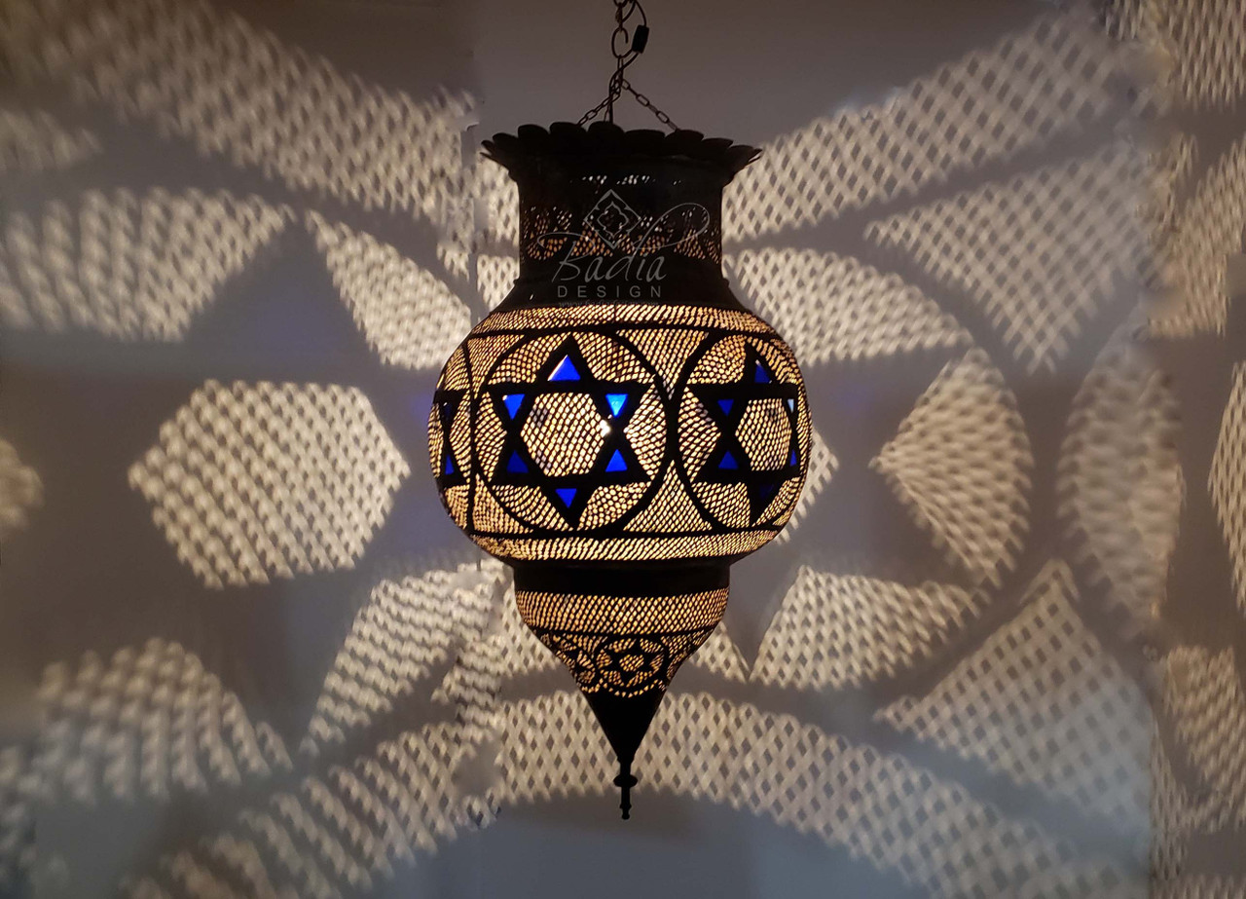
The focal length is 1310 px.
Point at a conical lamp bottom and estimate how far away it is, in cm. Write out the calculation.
Position in the image: (622, 640)
Endpoints: (607, 573), (630, 814)
Size in the image = sqrt((630 - 607)**2 + (814 - 573)**2) = 242 px
Actual size ~ 19.1 cm
Distance from the camera = focal length * actual size / size in the image = 1310 * 19.1 / 242 = 103.4 cm
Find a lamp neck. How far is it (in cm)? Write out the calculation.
Position in the image: (622, 232)
Endpoints: (520, 227), (721, 237)
Size in the image = sqrt((721 - 520)**2 + (237 - 227)**2) = 201 px
Actual size ~ 15.9 cm
Distance from the camera = focal length * actual size / size in the image = 1310 * 15.9 / 201 = 103.6 cm
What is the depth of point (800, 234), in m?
1.457
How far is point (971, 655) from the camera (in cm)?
140.4
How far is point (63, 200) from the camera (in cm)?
124.7
